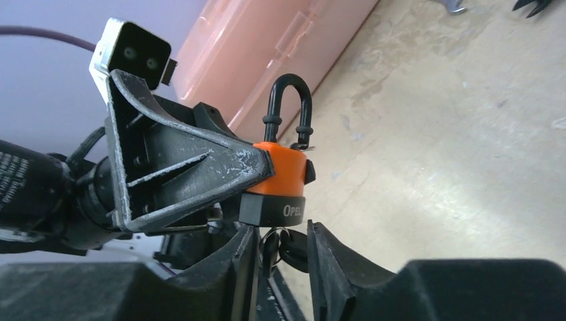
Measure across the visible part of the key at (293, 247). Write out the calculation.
Physical span ≈ 2.0 cm
Endpoints: (293, 230), (293, 267)
Apparent span = 267 - 230 = 37 px
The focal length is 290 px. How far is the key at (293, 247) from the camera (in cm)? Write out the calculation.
Depth = focal length * physical span / apparent span = 290 * 2.0 / 37 = 15.7 cm
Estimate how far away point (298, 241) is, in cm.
16.3
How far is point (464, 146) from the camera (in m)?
0.335
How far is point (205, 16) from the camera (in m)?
0.546
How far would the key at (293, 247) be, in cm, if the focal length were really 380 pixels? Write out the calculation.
Depth = focal length * physical span / apparent span = 380 * 2.0 / 37 = 20.5 cm
